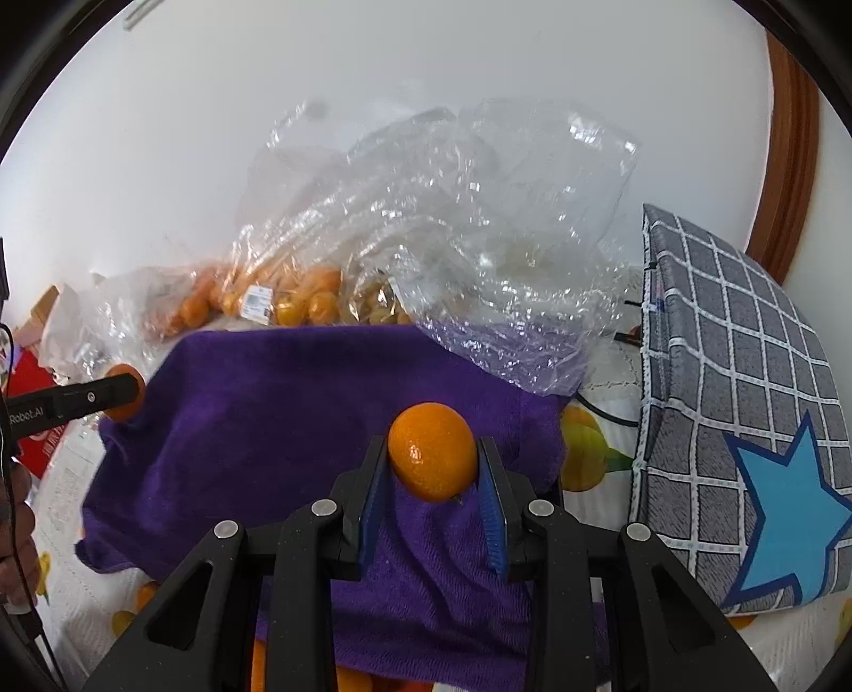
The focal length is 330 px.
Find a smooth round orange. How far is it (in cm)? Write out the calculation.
Pixel: (430, 441)
Opposite edges: (408, 409), (457, 494)
Size in pixels = √((457 - 408)² + (494 - 409)²) = 98 px
Actual size ≈ 3.4 cm
Distance = focal length · actual size / size in pixels = 330 · 3.4 / 98 = 11.4 cm
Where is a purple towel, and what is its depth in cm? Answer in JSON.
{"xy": [246, 428], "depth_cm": 21.7}
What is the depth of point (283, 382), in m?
0.249
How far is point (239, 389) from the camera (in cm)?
24.9
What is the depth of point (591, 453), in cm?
18.6
